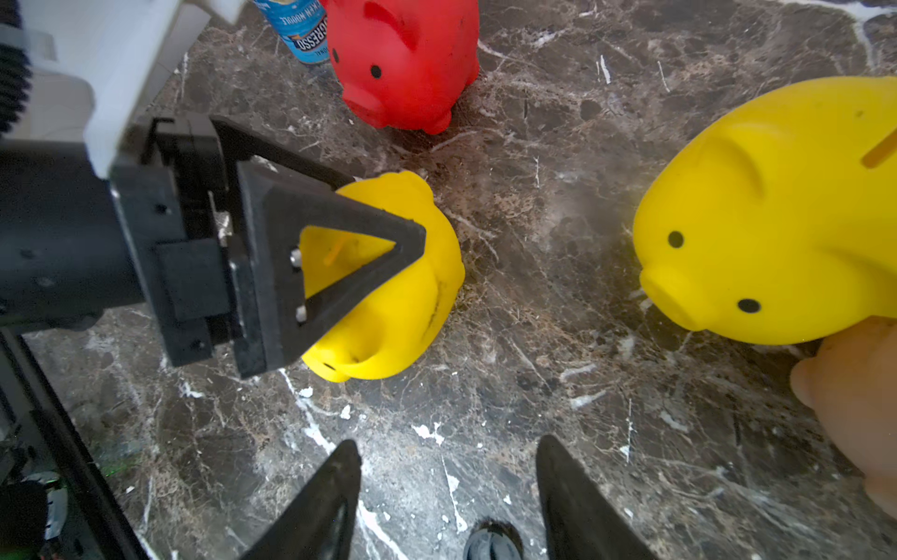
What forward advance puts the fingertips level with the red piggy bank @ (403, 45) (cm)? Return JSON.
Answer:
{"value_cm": 17.1}
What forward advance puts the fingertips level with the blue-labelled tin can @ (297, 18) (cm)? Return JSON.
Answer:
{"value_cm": 29.7}
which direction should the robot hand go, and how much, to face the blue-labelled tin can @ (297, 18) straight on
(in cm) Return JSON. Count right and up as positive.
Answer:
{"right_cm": -14.2, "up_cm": 16.0}
